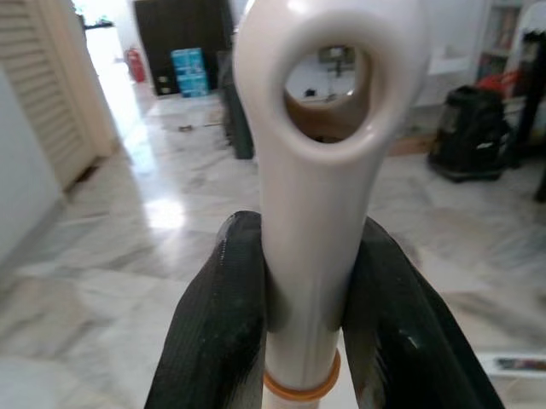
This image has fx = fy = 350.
- Looking from the camera, how much further away is the point at <29, 393> than the point at <377, 246>?
- 32.4in
- Looking from the camera, how much further away is the point at <507, 388> than the point at <248, 243>?
- 31.0in
- Is it the point at <290, 220> or the point at <98, 394> that's farther from the camera?
- the point at <98, 394>
- What is the distance between the camera and the point at <239, 267>?
- 2.7in
